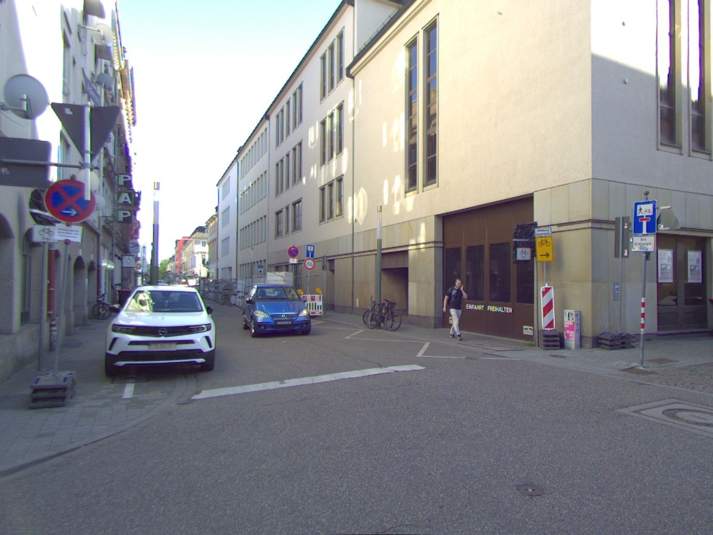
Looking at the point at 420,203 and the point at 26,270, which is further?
the point at 420,203

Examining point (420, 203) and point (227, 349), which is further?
point (420, 203)

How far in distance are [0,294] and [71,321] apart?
9.54 meters

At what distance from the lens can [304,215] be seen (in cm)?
3025

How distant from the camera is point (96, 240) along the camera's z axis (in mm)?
20091

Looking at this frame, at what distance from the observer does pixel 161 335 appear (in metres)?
7.58

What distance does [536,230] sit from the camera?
11.2 meters

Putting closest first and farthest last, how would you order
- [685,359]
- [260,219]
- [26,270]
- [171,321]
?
[171,321]
[685,359]
[26,270]
[260,219]

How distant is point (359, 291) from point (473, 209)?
29.0 feet

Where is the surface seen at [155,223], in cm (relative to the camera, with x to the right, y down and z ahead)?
(-592, -126, 1344)

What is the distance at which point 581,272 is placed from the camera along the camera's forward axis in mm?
10477

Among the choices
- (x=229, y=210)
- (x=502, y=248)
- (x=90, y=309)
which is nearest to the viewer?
(x=502, y=248)

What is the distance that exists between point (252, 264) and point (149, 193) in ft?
110

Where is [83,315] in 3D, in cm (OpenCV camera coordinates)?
(-998, 169, 1682)

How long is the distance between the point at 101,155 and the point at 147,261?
38.1ft

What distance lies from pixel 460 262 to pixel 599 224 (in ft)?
18.4

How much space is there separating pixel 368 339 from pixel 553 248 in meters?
5.41

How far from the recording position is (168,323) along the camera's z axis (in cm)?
772

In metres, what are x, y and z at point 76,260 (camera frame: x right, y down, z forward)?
(-9.89, -0.23, 16.30)

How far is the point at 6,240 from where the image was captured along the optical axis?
7.96m

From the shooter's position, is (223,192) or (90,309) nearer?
(90,309)

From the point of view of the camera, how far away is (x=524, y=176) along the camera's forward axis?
12.2 meters

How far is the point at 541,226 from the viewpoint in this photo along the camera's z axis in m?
11.1
